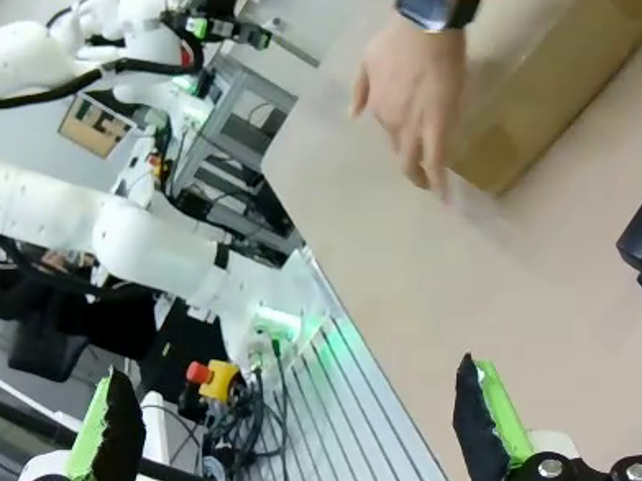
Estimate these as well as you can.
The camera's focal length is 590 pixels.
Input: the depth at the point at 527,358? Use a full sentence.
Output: The depth of the point at 527,358 is 451 mm.
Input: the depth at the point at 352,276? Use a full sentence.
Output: The depth of the point at 352,276 is 719 mm.
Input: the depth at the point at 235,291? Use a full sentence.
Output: The depth of the point at 235,291 is 986 mm.
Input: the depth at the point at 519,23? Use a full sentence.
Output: The depth of the point at 519,23 is 487 mm.
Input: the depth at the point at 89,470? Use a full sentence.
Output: The depth of the point at 89,470 is 107 mm.
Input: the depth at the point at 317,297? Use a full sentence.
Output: The depth of the point at 317,297 is 1025 mm.
